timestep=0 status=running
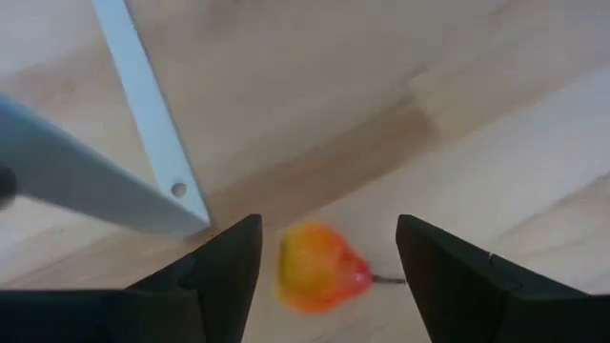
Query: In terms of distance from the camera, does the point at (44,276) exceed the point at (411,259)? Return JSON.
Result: {"estimate": true}
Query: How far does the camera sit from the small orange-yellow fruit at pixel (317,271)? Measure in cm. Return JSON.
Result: {"estimate_cm": 10.3}
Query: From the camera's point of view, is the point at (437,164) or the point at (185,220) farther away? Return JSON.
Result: {"estimate": "point at (437,164)"}
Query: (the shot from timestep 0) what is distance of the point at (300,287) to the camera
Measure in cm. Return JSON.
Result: {"estimate_cm": 10.3}
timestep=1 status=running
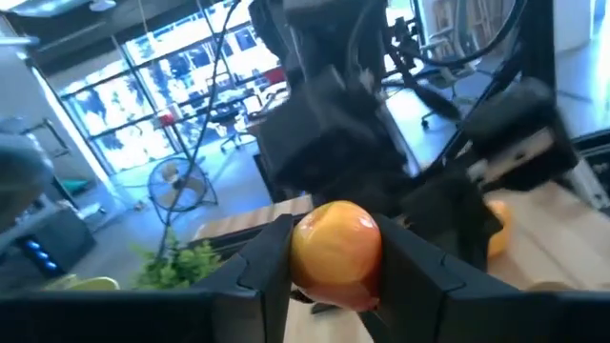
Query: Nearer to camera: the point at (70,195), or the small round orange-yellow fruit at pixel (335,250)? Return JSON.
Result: {"estimate": "small round orange-yellow fruit at pixel (335,250)"}
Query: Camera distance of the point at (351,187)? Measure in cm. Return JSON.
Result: {"estimate_cm": 16.8}
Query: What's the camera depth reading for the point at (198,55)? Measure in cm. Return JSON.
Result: {"estimate_cm": 431.8}
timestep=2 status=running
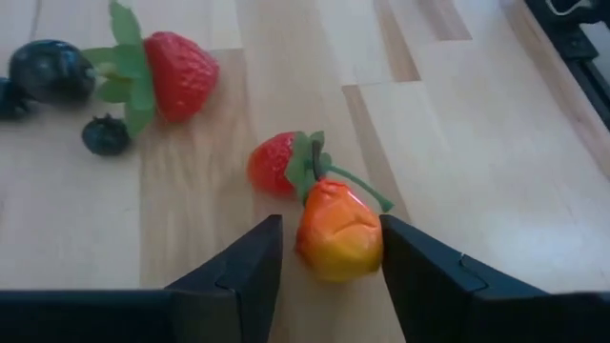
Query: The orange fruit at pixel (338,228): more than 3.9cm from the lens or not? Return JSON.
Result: {"estimate": true}
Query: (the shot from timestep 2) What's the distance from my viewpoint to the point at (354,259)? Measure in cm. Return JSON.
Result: {"estimate_cm": 8.8}
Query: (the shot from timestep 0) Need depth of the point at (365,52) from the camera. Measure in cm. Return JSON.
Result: {"estimate_cm": 15.6}
